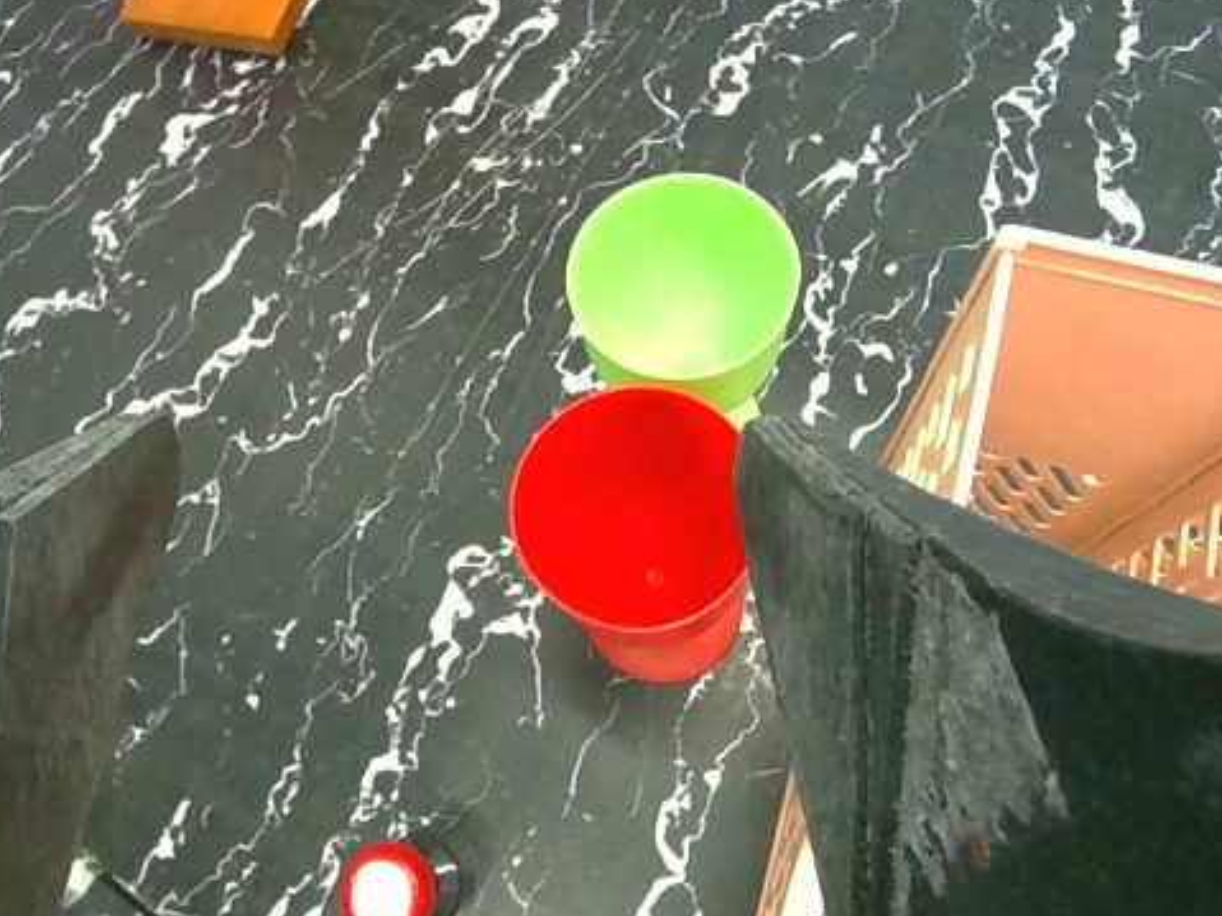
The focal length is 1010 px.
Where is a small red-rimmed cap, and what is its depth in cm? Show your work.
Location: (389, 886)
Edges: (343, 882), (434, 882)
Size in the image = 434 - 343 = 91 px
Physical size ~ 3.5 cm
Depth = focal length * physical size / size in the image = 1010 * 3.5 / 91 = 38.8 cm
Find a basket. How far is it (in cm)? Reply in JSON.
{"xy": [1116, 401], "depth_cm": 27.8}
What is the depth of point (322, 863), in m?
0.448
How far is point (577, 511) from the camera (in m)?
0.379
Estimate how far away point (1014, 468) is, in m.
0.345
